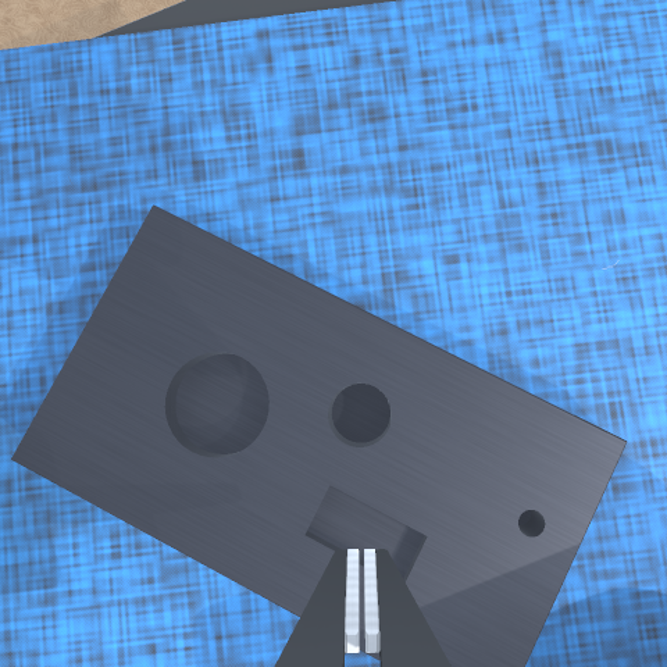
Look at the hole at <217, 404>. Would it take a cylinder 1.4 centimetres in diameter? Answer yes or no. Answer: Yes
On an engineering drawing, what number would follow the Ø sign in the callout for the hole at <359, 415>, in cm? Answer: 1.8
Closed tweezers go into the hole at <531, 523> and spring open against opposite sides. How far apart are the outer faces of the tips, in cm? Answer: 0.7
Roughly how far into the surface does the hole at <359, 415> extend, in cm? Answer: 1.3
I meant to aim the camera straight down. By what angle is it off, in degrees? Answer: 7
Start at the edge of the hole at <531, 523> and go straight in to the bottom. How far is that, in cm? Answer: 1.3
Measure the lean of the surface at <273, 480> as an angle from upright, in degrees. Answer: 90
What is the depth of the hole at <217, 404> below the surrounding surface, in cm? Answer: 0.8
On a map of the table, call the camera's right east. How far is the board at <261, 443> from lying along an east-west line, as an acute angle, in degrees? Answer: 27
